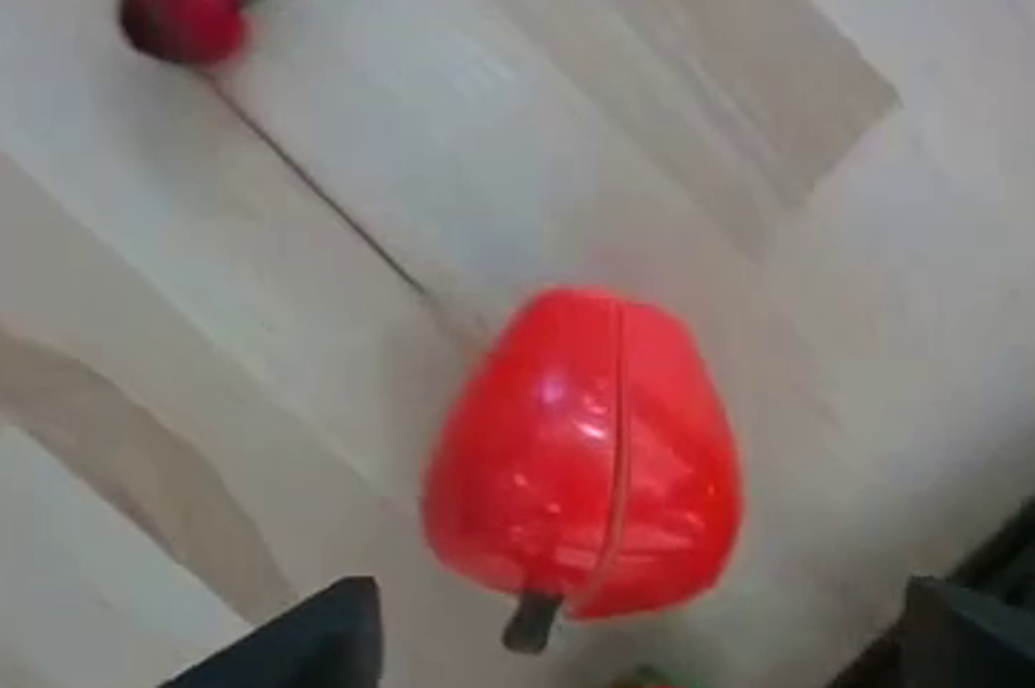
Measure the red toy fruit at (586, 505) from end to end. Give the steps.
Actual size ≈ 5.5 cm
Endpoints: (519, 313), (623, 611)
Size in the image = √((623 − 519)² + (611 − 313)²) = 316 px
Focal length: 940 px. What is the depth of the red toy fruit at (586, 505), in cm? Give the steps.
Distance from the camera = focal length × actual size ÷ size in the image = 940 × 5.5 ÷ 316 = 16.4 cm
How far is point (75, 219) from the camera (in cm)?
19.2
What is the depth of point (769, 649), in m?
0.212
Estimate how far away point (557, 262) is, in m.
0.194
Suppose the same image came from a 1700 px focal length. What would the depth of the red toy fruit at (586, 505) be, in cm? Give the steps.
Distance from the camera = focal length × actual size ÷ size in the image = 1700 × 5.5 ÷ 316 = 29.6 cm
